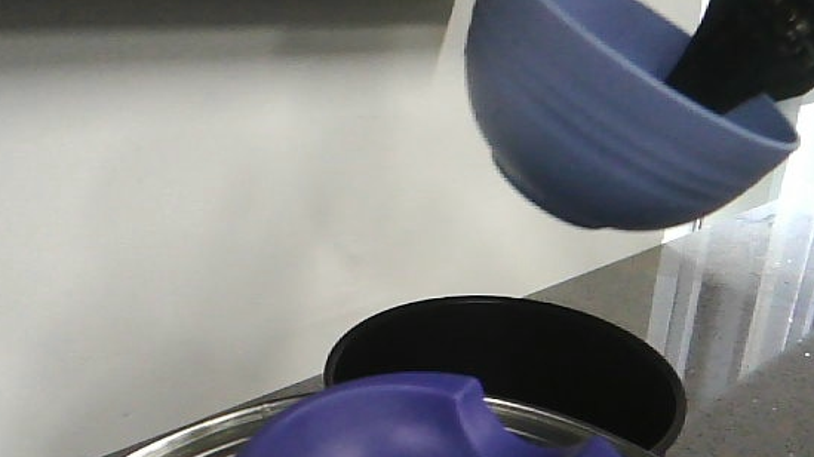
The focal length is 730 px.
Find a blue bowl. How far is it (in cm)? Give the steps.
Position in the image: (583, 125)
Edge pixels: (474, 11), (721, 206)
Size in the image = sqrt((721 - 474)^2 + (206 - 11)^2) = 315 px
Real size: about 12.2 cm
Depth = focal length * real size / size in the image = 730 * 12.2 / 315 = 28.3 cm
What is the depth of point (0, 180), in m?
0.409
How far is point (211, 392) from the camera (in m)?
0.554
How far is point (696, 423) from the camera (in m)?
0.572
